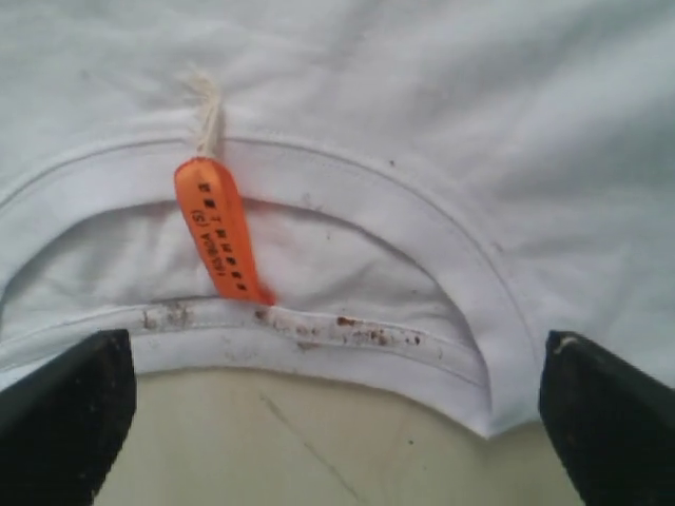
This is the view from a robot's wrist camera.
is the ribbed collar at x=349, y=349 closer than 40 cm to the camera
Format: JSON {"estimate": true}
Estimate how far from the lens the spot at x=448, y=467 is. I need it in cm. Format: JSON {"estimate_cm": 18.1}
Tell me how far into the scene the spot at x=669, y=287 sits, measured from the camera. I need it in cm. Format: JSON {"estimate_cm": 16.2}
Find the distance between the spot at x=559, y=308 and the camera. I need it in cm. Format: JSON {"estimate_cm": 16.5}
